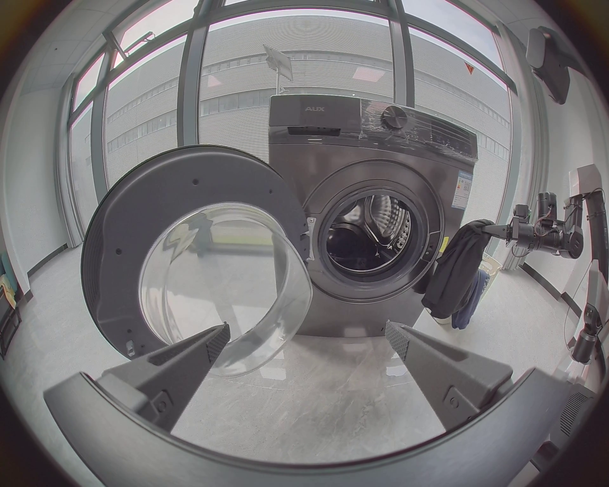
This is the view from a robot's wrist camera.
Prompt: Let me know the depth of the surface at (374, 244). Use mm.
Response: approx. 758 mm

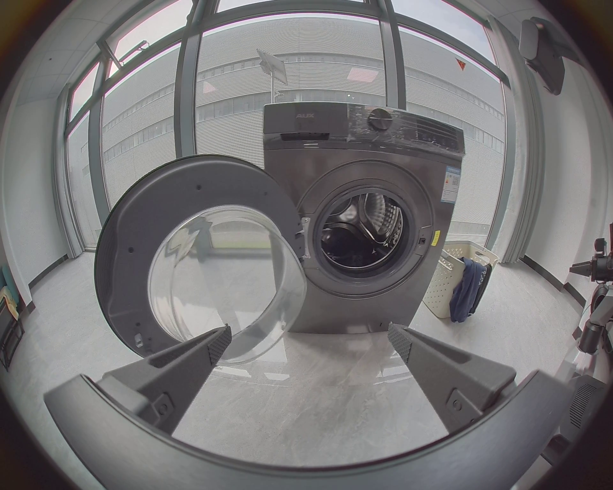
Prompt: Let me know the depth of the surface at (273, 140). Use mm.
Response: approx. 372 mm

